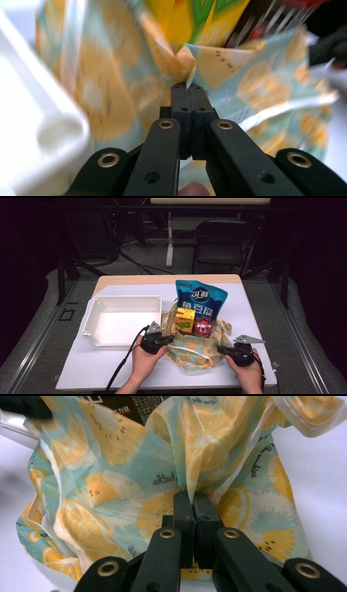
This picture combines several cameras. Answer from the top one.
**Quick one: depth of pixel (x=208, y=152) in millimetres?**
82 mm

**How far away from the viewer does the fabric at (x=188, y=74) sit in millimetres?**
112 mm

**Work out how far the fabric at (x=188, y=74) is from pixel (x=237, y=138). Use millimetres.**
57 mm

**Between pixel (x=29, y=12) and pixel (x=163, y=135), what's the distance in millimetres?**
246 mm

